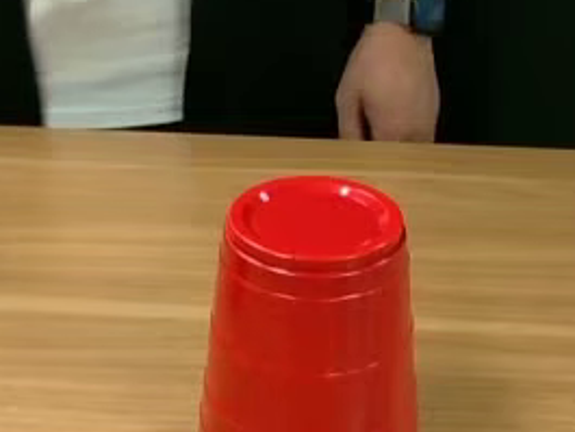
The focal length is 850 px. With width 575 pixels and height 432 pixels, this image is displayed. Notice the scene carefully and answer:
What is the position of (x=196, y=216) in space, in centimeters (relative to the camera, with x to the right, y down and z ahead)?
(-5.7, -0.1, 53.4)

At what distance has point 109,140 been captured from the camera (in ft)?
2.083

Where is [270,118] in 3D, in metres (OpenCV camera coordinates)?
(-0.015, -0.082, 0.698)

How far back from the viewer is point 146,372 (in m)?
0.398

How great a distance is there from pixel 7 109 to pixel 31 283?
10.85 inches

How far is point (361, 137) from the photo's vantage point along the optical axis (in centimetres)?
68.1

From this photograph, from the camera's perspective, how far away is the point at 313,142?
0.639 metres

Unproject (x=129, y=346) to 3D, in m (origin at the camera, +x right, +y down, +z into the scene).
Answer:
(-0.077, 0.063, 0.417)

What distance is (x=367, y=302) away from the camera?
0.916ft

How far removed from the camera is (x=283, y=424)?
29.2 centimetres

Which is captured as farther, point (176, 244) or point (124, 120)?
point (124, 120)

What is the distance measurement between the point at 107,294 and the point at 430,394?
178 millimetres

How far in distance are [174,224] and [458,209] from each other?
18.1 centimetres

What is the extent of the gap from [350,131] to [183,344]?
0.313 metres

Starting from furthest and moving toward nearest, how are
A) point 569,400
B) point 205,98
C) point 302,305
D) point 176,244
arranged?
1. point 205,98
2. point 176,244
3. point 569,400
4. point 302,305

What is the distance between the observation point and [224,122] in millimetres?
700

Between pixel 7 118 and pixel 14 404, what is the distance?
1.226 ft

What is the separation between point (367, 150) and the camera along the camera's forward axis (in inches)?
24.56

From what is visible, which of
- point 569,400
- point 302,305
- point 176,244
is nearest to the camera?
point 302,305

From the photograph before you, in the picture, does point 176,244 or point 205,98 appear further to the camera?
point 205,98

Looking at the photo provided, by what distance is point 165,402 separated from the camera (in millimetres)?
380

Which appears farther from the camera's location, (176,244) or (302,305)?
(176,244)
